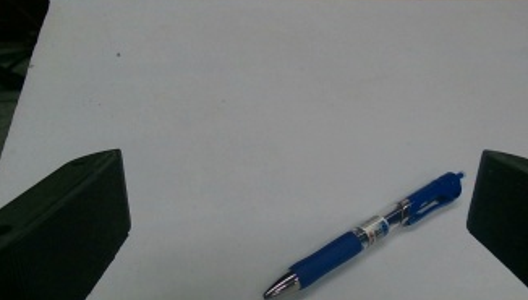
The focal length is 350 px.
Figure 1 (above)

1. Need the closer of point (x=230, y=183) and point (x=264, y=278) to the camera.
It looks like point (x=264, y=278) is nearer.
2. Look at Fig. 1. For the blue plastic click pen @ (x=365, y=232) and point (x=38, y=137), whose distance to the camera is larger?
Point (x=38, y=137) is the more distant one.
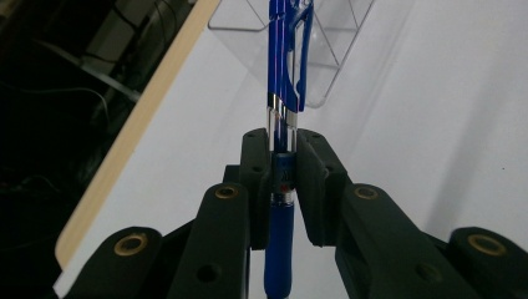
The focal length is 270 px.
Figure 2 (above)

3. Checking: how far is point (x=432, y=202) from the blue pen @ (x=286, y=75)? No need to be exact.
I'd say 14 centimeters.
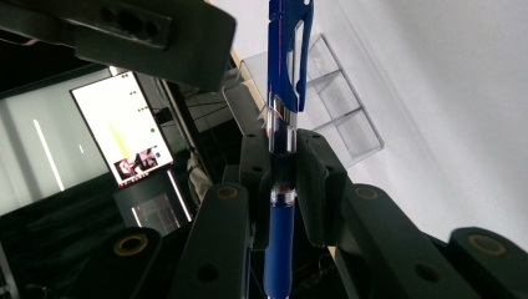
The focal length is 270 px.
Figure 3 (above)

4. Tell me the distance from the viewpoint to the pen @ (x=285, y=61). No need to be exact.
Roughly 9 centimeters from the viewpoint.
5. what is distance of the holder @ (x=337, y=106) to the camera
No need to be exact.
Somewhere near 28 centimeters.
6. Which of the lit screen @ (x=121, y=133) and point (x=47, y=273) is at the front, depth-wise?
I'd say the lit screen @ (x=121, y=133).
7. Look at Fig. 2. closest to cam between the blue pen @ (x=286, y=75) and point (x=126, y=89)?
Pretty sure it's the blue pen @ (x=286, y=75).
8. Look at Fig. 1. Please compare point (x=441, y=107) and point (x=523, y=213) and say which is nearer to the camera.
That would be point (x=523, y=213).
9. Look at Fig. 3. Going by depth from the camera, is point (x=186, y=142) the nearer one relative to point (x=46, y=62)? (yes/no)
yes
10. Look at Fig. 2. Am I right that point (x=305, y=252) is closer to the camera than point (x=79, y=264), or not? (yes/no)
yes
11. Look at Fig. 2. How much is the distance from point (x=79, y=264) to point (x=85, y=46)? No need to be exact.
~108 centimeters
